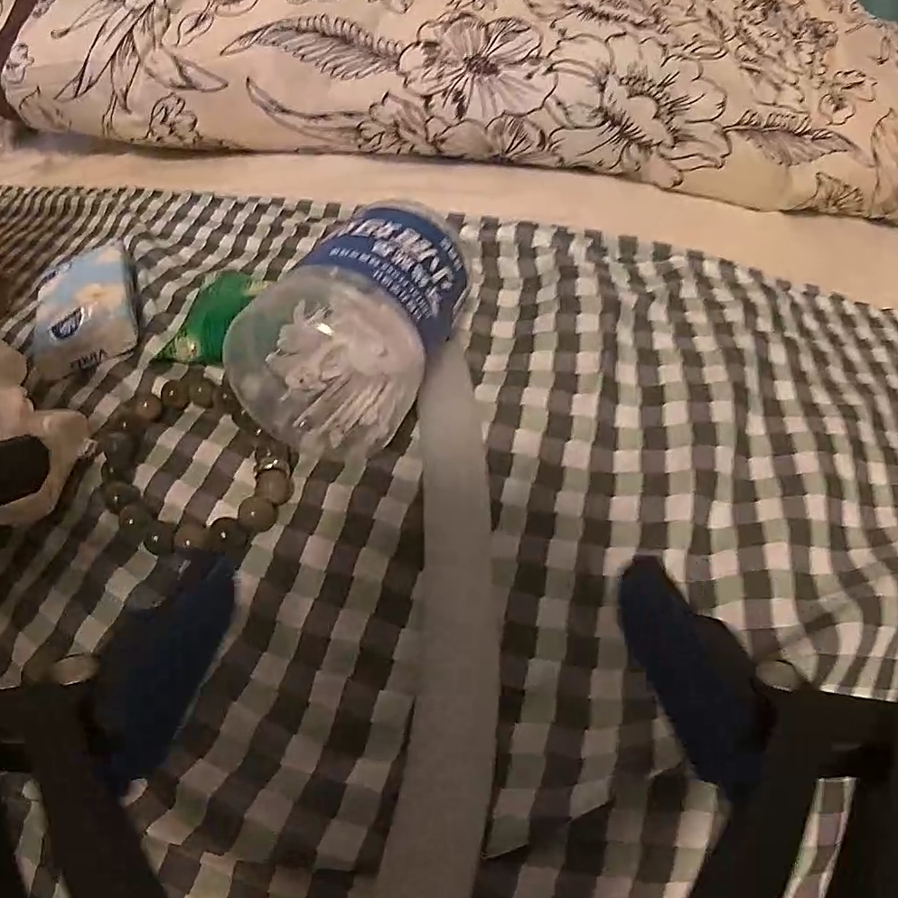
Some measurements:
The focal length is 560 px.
Operator: Which is nearer to the camera, would you say: the plastic bottle at (326,356) or the blue-white tissue pack at (85,327)?
Robot: the plastic bottle
Operator: Before I pick it up, is the plastic bottle at (326,356) wider than 80 mm?
Robot: no
Operator: Check the length of the plastic bottle at (326,356). (in mm)
Robot: 100 mm
Operator: dist the blue-white tissue pack at (85,327) to the plastic bottle at (326,356)? (in mm)
Robot: 125 mm
